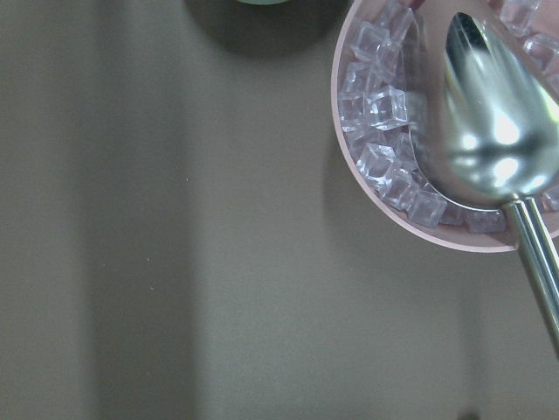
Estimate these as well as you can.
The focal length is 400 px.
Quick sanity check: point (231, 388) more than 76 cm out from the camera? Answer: nope
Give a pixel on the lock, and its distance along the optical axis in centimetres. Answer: This photo doesn't show any lock.
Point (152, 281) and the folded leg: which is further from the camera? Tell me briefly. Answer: I can't spot any folded leg.
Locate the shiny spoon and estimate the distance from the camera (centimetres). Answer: (493, 130), 24.6 cm
